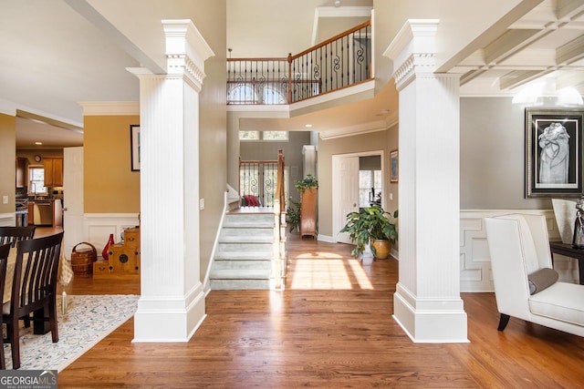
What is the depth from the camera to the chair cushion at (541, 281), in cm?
259.8
